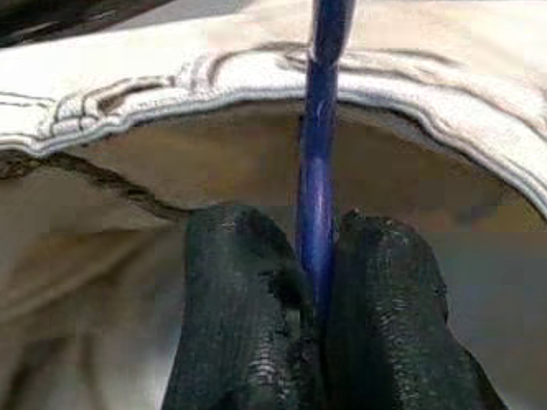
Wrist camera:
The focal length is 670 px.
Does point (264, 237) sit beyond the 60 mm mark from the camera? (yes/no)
Yes

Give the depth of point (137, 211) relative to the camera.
Approx. 159 mm

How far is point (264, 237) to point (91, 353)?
Approx. 150 mm

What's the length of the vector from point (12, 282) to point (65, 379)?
Approx. 47 mm

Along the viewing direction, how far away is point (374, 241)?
Approx. 81 mm

